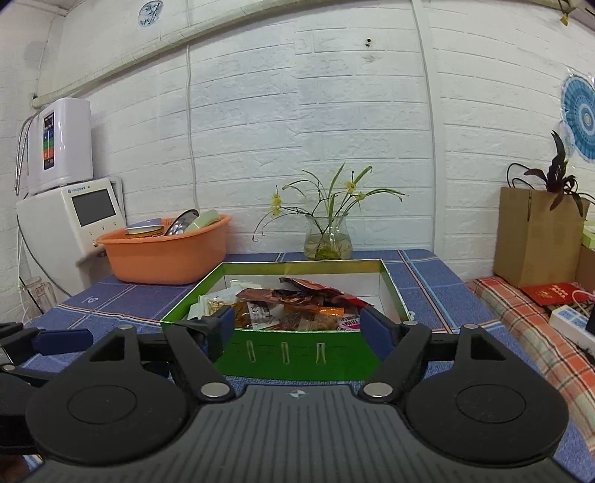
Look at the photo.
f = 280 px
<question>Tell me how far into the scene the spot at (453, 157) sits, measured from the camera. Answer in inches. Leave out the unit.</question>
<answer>24.9</answer>
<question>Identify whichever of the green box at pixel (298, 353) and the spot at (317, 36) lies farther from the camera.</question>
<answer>spot at (317, 36)</answer>
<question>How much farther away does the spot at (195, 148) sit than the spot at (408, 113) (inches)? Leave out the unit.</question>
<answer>4.1</answer>
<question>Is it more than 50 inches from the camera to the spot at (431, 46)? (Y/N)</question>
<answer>N</answer>
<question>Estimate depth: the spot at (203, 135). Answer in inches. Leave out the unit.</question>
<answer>28.2</answer>
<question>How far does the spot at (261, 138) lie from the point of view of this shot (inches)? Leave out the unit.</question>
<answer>27.5</answer>
